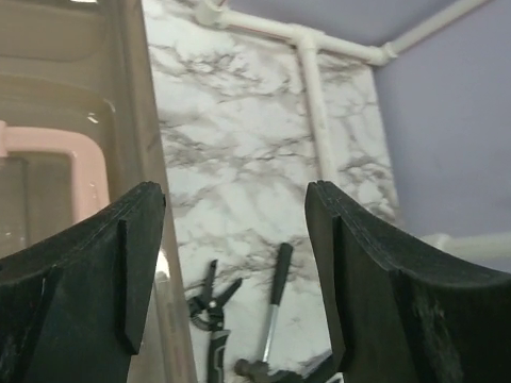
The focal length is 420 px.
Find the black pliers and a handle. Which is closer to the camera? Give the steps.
Black pliers: pixel (209, 304), depth ≈ 47.2 cm
Handle: pixel (284, 250), depth ≈ 55.1 cm
Depths: 47.2 < 55.1
Closer: black pliers
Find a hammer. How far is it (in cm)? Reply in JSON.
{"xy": [256, 370], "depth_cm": 47.1}
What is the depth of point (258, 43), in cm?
66.2
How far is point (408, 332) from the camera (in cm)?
5.8
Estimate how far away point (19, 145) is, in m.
0.227
